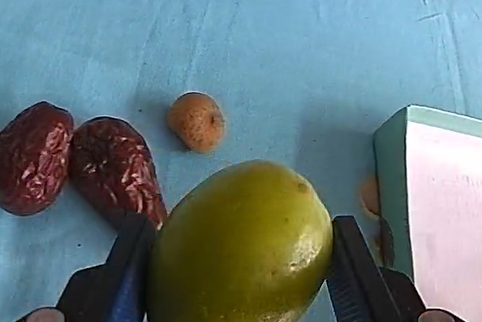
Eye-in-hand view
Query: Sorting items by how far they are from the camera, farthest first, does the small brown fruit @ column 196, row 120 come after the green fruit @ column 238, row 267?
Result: No
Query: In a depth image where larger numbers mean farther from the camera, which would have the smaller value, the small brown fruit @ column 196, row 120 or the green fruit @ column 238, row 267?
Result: The green fruit
